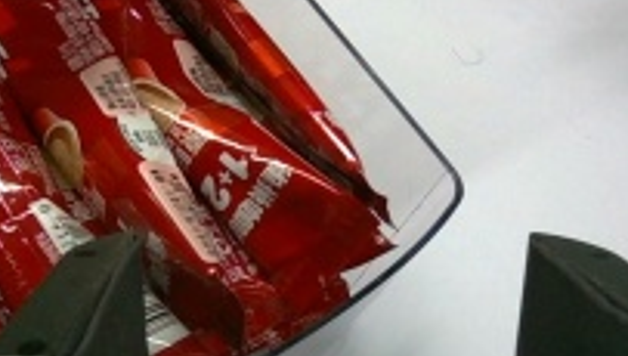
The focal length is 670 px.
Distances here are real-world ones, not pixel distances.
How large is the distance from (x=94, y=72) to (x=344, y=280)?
64 millimetres

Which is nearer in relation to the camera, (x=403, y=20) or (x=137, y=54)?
(x=137, y=54)

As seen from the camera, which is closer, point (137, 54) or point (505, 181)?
point (137, 54)

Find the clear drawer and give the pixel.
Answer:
(400, 193)

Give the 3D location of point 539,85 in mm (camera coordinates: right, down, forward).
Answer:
(91, -37, 280)

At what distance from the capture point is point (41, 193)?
0.376ft

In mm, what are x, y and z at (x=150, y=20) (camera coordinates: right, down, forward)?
(-35, -34, 146)

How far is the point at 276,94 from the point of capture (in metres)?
0.138

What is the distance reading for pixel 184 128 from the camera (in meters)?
0.133

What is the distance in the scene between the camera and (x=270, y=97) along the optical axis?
139 millimetres

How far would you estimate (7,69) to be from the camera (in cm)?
13.6

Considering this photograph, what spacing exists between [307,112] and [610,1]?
10.77 inches

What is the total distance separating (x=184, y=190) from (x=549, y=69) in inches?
8.28

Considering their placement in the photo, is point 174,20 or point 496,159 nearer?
point 174,20

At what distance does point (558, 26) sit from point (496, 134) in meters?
0.100

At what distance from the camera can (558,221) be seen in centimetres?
22.2

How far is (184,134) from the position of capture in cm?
13.3

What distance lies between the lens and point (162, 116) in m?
0.136
